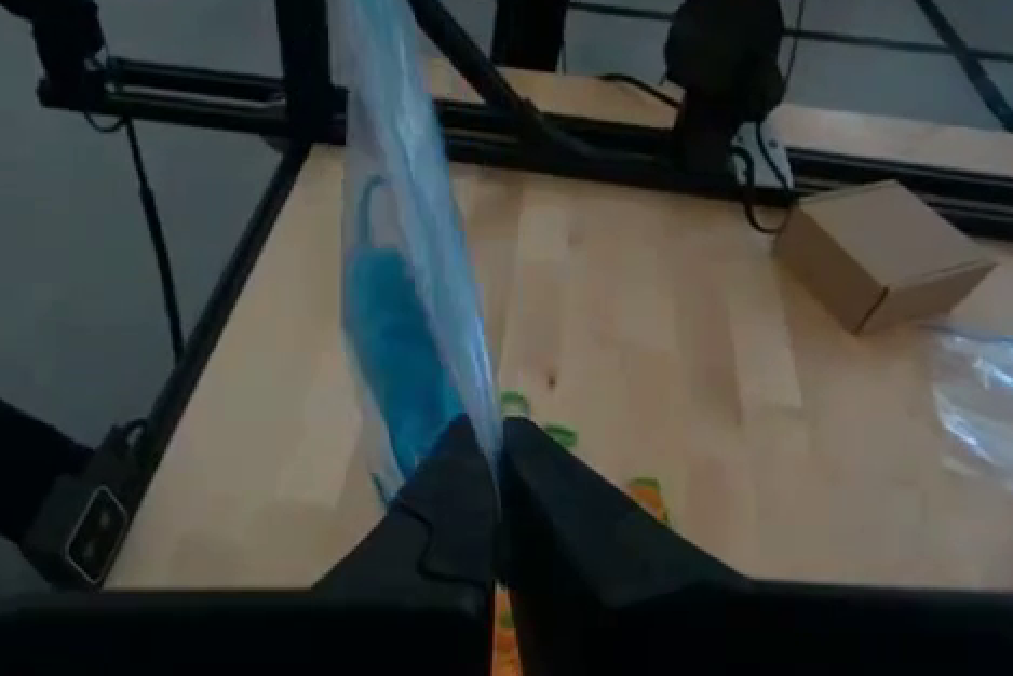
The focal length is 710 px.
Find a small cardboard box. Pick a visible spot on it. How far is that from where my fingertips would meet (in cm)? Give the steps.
Where the fingertips would meet: pixel (490, 448), depth ≈ 10.9 cm
Small cardboard box: pixel (873, 251), depth ≈ 52.7 cm
Forward = object depth - fingertip depth = 52.7 - 10.9 = 41.8 cm
Right of the fingertips ≈ 33.1 cm
Down from the fingertips ≈ -7.7 cm
Distance = √(forward² + right² + down²) = √(41.8² + 33.1² + (-7.7)²) = 53.9 cm
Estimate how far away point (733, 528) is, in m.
0.432
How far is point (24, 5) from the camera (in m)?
0.625
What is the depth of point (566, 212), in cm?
62.2
